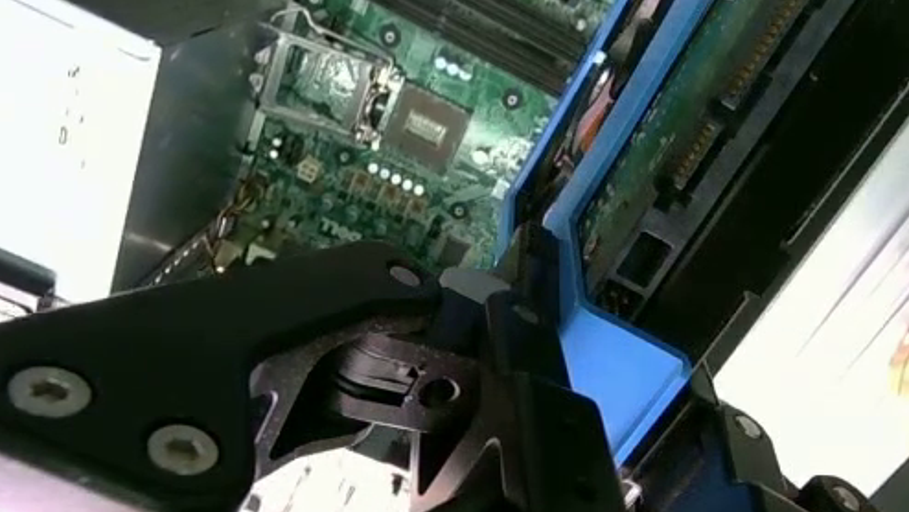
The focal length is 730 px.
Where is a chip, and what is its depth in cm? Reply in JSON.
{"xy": [427, 126], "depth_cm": 42.1}
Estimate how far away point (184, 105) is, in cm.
31.7
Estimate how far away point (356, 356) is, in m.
0.104
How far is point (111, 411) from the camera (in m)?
0.067
